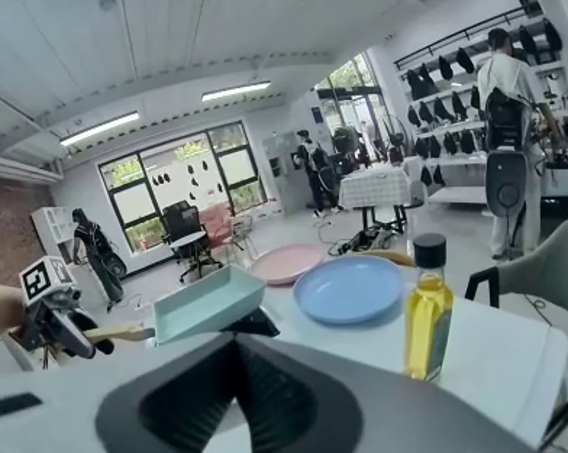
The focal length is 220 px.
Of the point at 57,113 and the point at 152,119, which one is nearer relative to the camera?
the point at 57,113

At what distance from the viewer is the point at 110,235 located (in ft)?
12.120

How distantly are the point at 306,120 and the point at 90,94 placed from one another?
189.68 inches

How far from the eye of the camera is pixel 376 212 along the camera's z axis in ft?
11.597

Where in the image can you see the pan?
[207,301]

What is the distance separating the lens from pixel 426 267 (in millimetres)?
219

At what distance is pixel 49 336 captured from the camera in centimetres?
21.2

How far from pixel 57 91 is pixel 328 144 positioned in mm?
5835

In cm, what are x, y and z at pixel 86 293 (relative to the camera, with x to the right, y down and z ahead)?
(-333.5, 116.9, 273.2)

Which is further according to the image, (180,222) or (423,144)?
(180,222)

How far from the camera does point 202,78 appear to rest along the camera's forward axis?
269.5 centimetres

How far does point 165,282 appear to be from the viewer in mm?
3164

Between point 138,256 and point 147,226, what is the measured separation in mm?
697

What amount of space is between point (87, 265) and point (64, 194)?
1844 millimetres

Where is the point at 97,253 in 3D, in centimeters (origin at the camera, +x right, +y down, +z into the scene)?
(-295.8, 44.8, 272.9)

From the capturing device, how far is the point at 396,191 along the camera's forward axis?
7.627 feet

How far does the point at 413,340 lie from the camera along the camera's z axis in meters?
0.228

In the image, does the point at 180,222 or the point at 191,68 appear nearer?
the point at 191,68
